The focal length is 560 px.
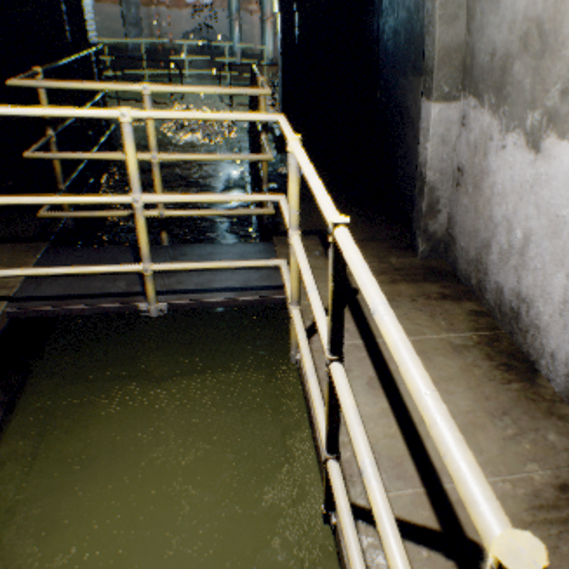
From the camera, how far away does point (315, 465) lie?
3.68 m

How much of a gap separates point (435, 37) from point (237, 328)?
10.4 ft

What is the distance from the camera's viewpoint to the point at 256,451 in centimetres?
402

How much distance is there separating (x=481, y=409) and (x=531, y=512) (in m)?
0.70

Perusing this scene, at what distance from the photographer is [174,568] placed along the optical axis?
3.20 meters

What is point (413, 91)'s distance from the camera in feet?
17.1

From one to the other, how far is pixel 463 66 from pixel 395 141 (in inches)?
75.2

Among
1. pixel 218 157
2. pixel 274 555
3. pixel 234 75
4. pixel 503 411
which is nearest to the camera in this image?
pixel 503 411

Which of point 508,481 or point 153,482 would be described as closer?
point 508,481

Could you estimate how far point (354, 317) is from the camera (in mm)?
3751

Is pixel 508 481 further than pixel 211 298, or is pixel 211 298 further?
pixel 211 298

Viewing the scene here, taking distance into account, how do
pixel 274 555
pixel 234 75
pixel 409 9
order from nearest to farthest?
pixel 274 555
pixel 409 9
pixel 234 75

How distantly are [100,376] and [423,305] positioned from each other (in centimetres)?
279

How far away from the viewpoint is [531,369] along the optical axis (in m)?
3.13

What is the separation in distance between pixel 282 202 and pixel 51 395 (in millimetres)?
2378

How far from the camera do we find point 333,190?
21.1 feet

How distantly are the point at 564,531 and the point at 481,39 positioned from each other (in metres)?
3.10

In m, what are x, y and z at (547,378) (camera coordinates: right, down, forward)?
(1.54, 0.55, 3.02)

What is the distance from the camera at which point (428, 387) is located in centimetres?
98

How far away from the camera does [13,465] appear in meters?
3.85

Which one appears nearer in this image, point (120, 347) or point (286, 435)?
point (286, 435)

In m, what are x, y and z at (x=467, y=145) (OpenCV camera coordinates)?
(1.37, -1.03, 4.02)

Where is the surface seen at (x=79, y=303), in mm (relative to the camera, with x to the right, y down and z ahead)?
(-1331, 146, 4025)
